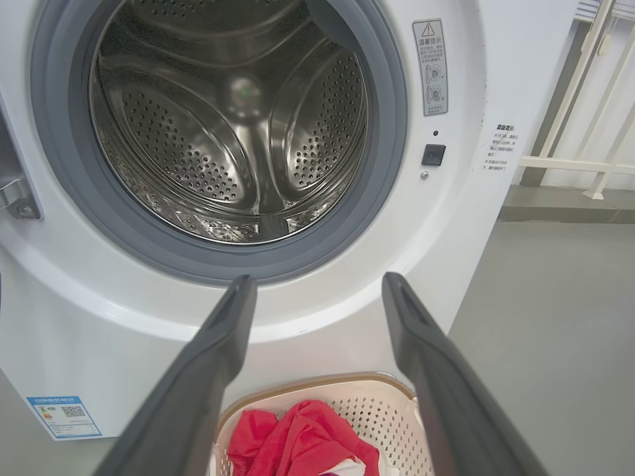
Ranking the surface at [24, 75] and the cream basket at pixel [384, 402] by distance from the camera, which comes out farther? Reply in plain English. Of the surface at [24, 75] and the cream basket at pixel [384, 402], the camera is farther from the cream basket at pixel [384, 402].
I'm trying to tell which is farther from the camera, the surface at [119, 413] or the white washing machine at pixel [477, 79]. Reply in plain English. Between the surface at [119, 413] and the white washing machine at pixel [477, 79], the one lying at greater depth is the surface at [119, 413].
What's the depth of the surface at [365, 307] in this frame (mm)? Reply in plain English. From the lens, the surface at [365, 307] is about 417 millimeters away.
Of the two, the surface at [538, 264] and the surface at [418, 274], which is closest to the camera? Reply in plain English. In this photo, of the surface at [538, 264] and the surface at [418, 274], the one closer to the camera is the surface at [418, 274].
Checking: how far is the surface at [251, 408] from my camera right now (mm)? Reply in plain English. The distance from the camera to the surface at [251, 408] comes out to 441 millimeters.
